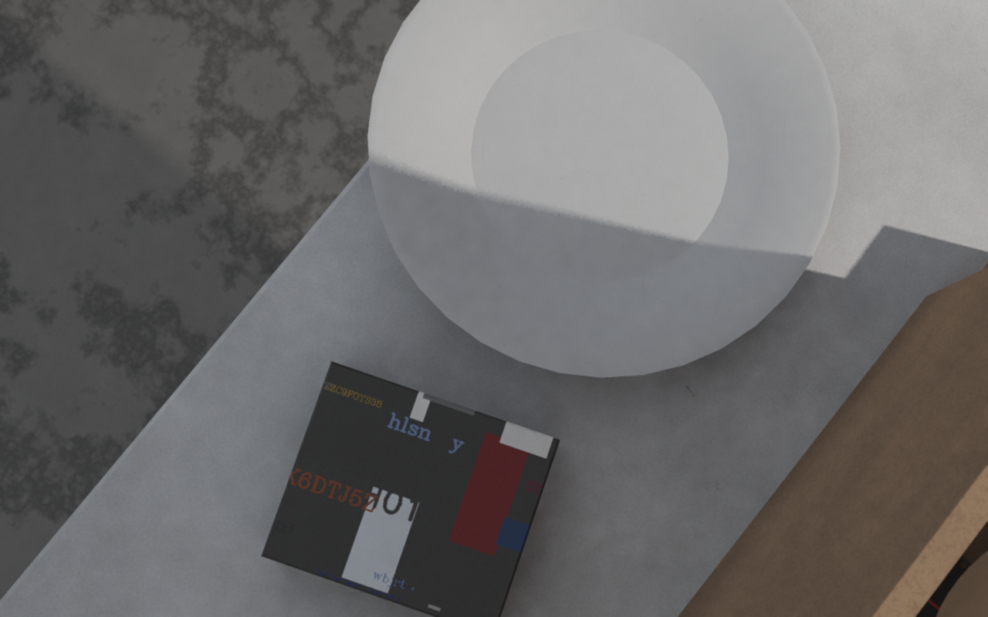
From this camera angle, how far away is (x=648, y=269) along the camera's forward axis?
1.802 ft

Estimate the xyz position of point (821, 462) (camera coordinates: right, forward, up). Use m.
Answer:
(0.109, 0.502, -0.051)

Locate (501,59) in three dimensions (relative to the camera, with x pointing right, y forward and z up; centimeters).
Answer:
(0.3, 55.7, 9.2)

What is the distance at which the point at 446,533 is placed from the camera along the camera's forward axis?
1.678ft

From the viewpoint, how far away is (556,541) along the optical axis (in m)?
0.539

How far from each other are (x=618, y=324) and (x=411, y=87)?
113 millimetres

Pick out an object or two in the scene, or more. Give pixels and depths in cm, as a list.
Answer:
- box (411, 497): 51.3 cm

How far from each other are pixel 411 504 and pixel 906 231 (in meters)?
0.209

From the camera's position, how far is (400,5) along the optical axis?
1.340 metres

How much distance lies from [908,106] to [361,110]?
0.816 meters

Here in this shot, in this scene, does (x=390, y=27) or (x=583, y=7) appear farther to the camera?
(x=390, y=27)

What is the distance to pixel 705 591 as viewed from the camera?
52.3cm

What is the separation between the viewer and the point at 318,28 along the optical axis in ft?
4.382

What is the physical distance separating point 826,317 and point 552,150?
118 mm

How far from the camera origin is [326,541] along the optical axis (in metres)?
0.510

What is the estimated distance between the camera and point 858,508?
40.5 centimetres
